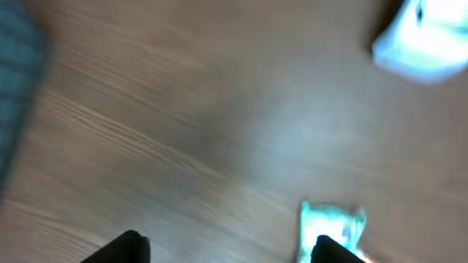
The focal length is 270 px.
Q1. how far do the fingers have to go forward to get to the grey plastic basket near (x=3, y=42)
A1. 23.2 centimeters.

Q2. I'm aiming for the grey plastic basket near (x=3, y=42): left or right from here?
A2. Left.

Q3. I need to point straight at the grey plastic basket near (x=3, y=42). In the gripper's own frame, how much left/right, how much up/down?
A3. Left by 23.6 centimeters; up by 5.1 centimeters.

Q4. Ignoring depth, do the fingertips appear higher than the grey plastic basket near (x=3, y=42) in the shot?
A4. No.

